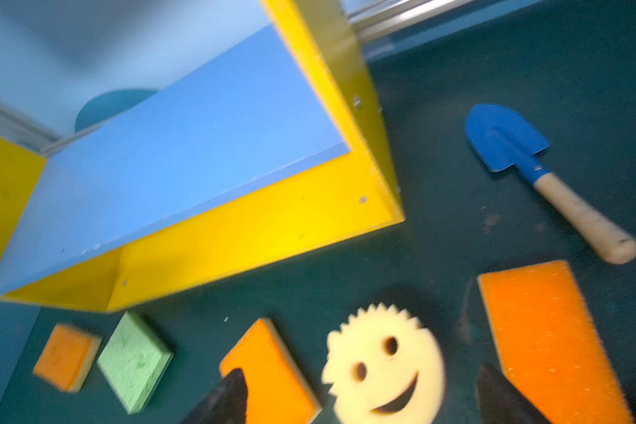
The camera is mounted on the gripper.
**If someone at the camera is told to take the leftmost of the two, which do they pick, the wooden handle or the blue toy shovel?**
The blue toy shovel

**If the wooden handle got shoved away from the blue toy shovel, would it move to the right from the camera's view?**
Yes

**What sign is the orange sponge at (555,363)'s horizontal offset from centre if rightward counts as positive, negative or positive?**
Positive

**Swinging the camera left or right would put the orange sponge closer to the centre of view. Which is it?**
Right

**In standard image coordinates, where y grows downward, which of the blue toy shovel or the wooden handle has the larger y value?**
The wooden handle

